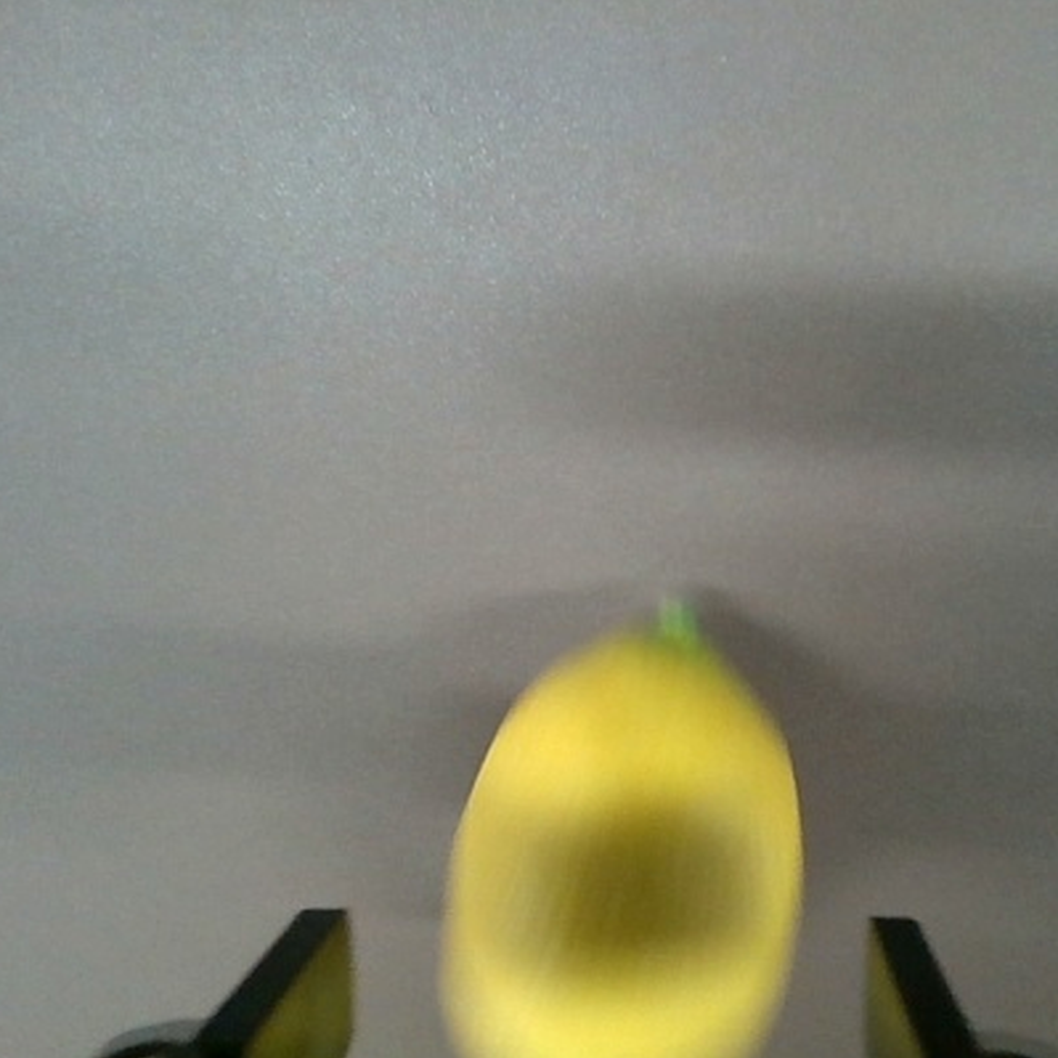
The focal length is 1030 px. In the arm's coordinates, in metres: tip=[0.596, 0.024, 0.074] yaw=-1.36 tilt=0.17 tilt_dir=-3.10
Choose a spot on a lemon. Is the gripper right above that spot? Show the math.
Lemon: at (627, 844)
Spot straight below the gripper: (615, 934)
Error right in the picture: about 0.002 m
Error up in the picture: about 0.013 m
Picture right, in the arm's axes = (cos(yaw), sin(yaw)) = (cos(-1.36), sin(-1.36)) = (0.209, -0.978)
Picture up, in the arm's axes = (-sin(yaw), cos(yaw)) = (0.978, 0.209)
Move = error right * picture right + error up * picture up = 0.002 * (0.209, -0.978) + 0.013 * (0.978, 0.209) = (0.013, 0.001) m
New position = tip + move = (0.596, 0.024) + (0.013, 0.001) = (0.609, 0.025) m
Distance to move = sqrt(0.013^2 + 0.001^2) = 0.013 m
Lined up (within 0.02 m)? 0.013 < 0.02, so yes
